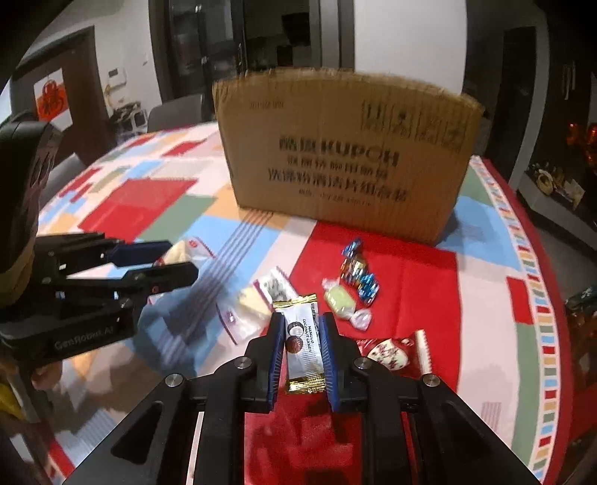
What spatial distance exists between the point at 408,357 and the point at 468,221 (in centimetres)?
22.2

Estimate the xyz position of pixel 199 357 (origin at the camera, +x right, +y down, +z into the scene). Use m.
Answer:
(-0.078, 0.077, 0.151)

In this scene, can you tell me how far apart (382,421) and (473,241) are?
0.259 m

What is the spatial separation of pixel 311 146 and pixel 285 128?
28 mm

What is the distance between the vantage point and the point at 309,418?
122 millimetres

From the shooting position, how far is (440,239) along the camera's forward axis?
22.4 cm

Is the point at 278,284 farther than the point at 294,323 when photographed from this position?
Yes

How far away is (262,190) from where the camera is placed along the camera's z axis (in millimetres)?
237

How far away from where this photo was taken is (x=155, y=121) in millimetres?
729

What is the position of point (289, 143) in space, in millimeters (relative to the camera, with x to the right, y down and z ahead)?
(-11, -99, 185)

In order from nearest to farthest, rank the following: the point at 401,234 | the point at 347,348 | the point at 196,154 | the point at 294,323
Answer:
the point at 347,348, the point at 294,323, the point at 401,234, the point at 196,154

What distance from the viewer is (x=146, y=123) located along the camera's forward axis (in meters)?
1.537

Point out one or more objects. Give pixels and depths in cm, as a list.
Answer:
- green sweet [339, 300]: 17.2 cm
- slim white coconut candy bar [303, 347]: 11.3 cm
- red packet [392, 353]: 13.2 cm

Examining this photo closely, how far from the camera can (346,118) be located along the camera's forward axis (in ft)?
0.498

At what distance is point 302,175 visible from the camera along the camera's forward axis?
8.17 inches

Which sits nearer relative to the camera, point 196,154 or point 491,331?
point 491,331

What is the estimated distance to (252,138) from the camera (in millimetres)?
191

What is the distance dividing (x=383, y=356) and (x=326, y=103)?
184mm
